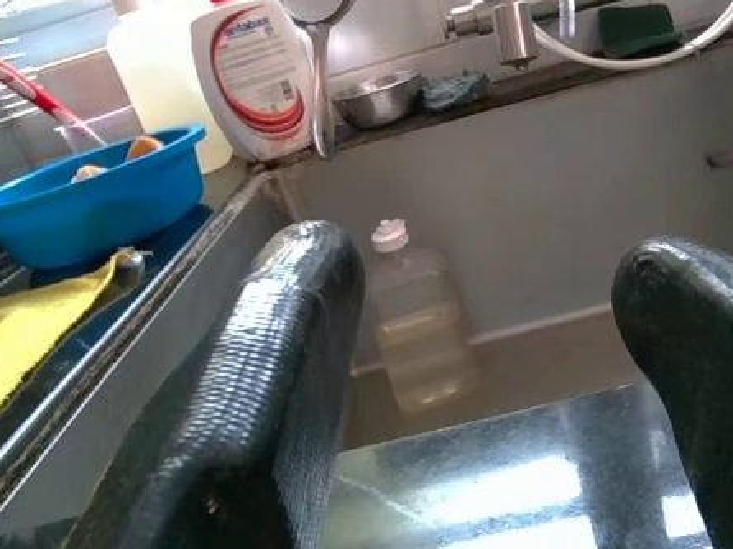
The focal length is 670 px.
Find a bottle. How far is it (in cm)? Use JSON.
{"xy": [428, 359], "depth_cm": 56.8}
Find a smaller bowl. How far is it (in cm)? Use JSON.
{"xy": [380, 101], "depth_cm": 56.9}
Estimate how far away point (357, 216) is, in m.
0.599
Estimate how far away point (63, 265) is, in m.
0.437
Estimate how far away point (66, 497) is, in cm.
24.4
